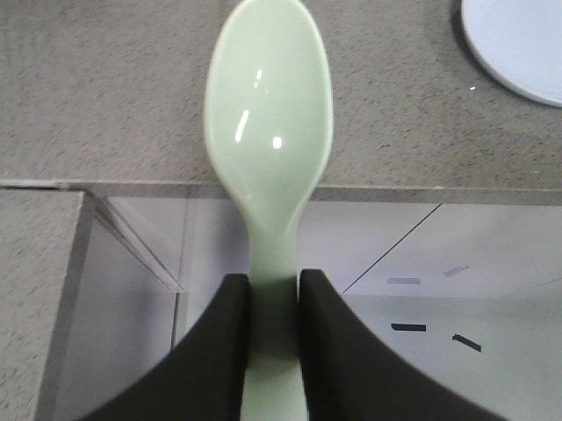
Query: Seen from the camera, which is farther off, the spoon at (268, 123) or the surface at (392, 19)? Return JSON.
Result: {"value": "surface at (392, 19)"}
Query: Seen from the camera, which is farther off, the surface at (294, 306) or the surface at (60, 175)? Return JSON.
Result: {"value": "surface at (60, 175)"}
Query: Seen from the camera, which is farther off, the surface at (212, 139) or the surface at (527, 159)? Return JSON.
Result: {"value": "surface at (527, 159)"}
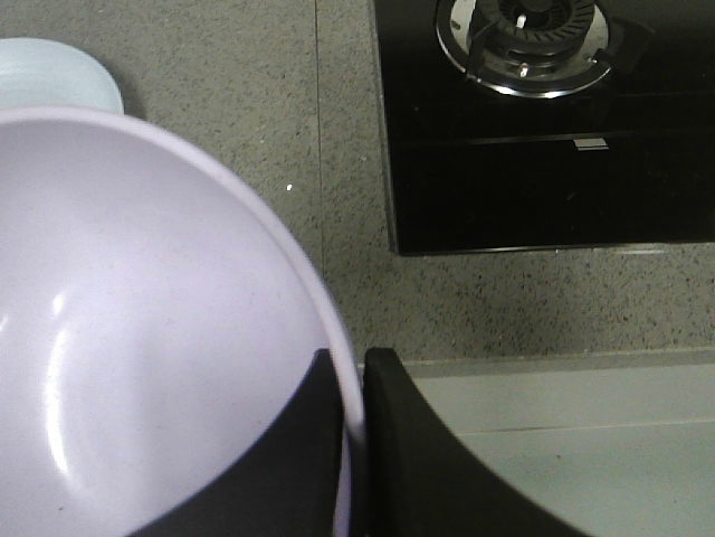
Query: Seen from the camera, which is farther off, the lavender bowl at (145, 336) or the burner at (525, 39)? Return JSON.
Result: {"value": "burner"}
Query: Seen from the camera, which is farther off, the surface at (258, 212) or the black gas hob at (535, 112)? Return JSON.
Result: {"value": "black gas hob at (535, 112)"}
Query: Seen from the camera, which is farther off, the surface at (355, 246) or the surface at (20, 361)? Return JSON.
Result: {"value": "surface at (355, 246)"}
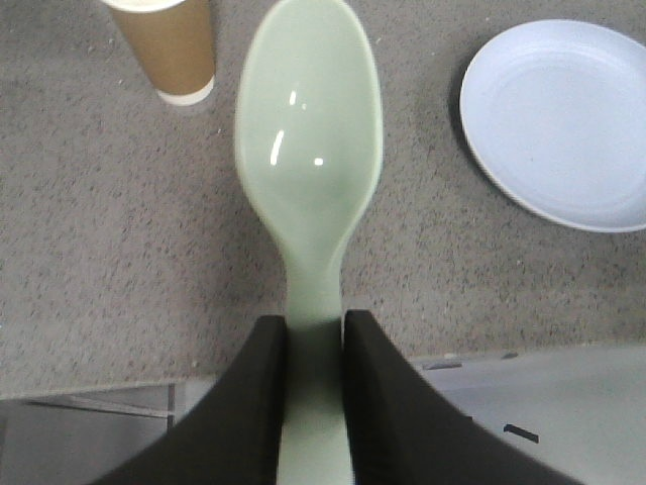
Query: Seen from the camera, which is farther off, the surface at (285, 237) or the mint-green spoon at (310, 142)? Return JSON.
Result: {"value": "mint-green spoon at (310, 142)"}
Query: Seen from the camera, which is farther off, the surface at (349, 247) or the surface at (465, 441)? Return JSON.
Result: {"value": "surface at (349, 247)"}
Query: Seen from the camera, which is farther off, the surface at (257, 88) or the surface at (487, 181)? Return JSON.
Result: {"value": "surface at (487, 181)"}
